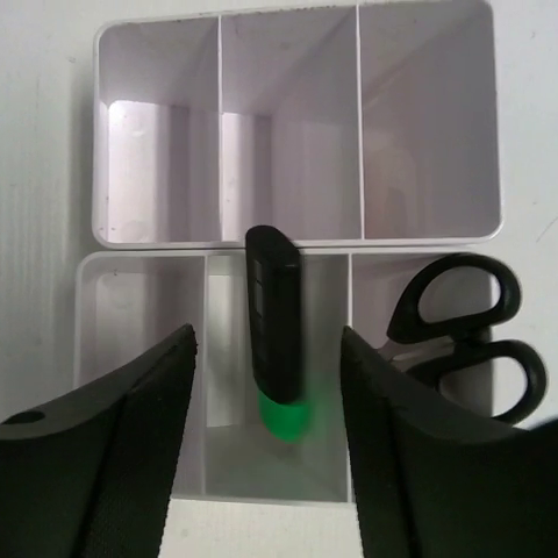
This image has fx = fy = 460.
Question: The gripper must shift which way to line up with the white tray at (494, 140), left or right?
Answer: Right

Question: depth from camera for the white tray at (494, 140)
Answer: Approx. 17 centimetres

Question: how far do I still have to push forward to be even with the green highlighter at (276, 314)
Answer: Approx. 1 centimetre

